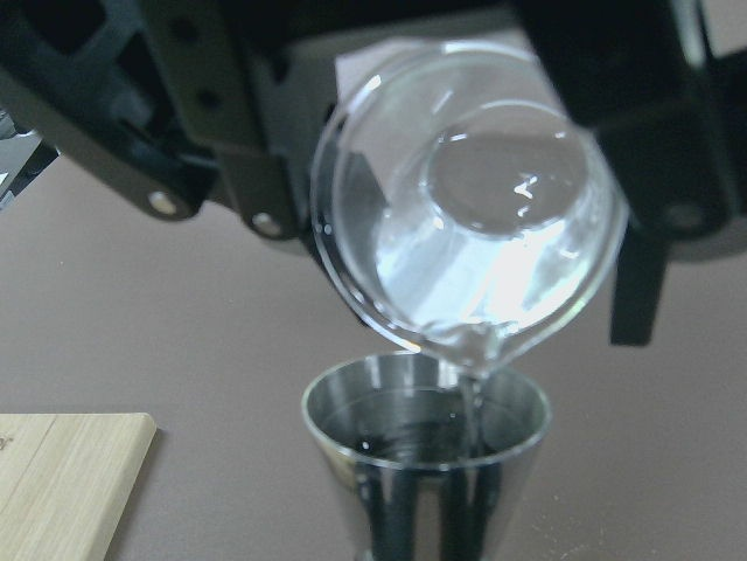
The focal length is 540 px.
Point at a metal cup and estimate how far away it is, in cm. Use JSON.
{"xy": [385, 417], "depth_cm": 12.6}
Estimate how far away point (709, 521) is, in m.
0.281
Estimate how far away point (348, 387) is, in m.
0.123
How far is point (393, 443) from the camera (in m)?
0.125
